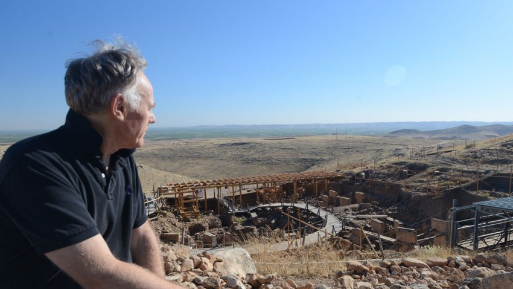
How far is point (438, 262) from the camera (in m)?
5.826
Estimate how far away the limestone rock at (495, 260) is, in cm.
576.2
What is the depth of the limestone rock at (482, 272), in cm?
427.7
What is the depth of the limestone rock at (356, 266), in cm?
527.7
